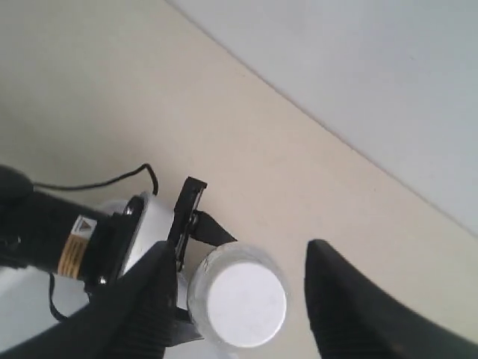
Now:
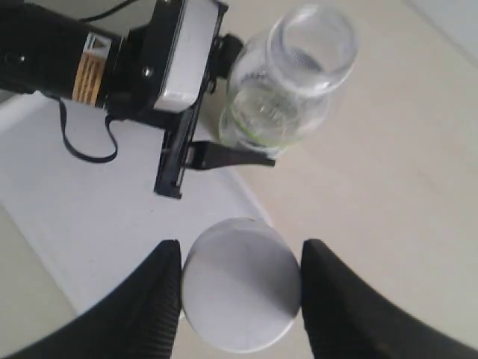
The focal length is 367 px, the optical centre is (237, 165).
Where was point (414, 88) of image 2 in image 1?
[380, 226]
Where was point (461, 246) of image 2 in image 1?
out of view
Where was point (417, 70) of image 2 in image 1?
[381, 209]
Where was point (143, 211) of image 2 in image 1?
out of view
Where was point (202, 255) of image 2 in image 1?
moved
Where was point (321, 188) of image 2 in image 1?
[300, 330]
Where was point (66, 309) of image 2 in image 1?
out of view
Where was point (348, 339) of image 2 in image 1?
on the gripper
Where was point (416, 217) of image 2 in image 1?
out of view
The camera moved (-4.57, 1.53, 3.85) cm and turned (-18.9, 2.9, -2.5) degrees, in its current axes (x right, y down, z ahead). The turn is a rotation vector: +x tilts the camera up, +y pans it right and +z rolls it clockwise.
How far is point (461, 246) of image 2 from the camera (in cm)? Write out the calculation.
Match in image 1: out of view, so can't triangulate
Depth ≈ 37.2 cm
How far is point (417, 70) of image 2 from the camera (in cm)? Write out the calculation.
Match in image 1: (381, 209)
Lens distortion: small
Corrected for the turn = (381, 209) rotated by (18.9, -2.9, 2.5) degrees = (362, 93)
Parallax in x = 362 − 417 = -55 px
Pixels from centre = 362 − 237 = 125 px
Depth = (focal length × move right − pixels from centre × move ahead) / parallax = (367 × (-4.57) − 125 × 3.85) / (-55) = (-1677.19 − 481.25) / (-55) = -2158.44 / (-55) = 39.2 cm
